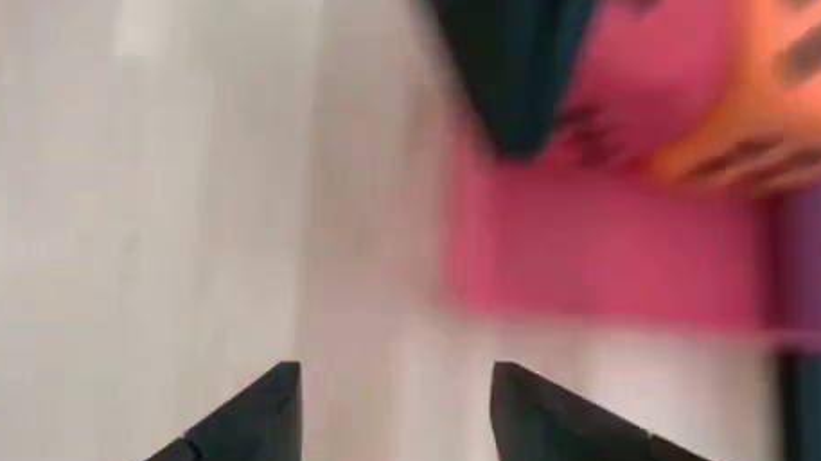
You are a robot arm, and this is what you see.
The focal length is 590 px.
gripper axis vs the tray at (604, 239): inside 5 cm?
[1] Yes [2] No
[2]
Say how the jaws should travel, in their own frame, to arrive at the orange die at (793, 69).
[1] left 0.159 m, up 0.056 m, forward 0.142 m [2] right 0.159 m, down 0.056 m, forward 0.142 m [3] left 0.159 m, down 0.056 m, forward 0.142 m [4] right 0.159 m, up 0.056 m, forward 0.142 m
[4]
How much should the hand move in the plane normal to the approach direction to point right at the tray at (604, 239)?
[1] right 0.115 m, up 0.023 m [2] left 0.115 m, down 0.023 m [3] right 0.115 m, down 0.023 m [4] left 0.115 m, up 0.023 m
[3]
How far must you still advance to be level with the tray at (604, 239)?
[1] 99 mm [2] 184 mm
[2]
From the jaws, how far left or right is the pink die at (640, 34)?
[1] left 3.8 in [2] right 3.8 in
[2]
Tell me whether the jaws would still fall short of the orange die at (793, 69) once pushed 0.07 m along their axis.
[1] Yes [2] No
[1]
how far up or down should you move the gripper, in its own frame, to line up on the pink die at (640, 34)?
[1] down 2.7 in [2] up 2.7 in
[2]
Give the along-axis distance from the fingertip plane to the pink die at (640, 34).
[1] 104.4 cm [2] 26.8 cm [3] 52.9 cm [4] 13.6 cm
[4]
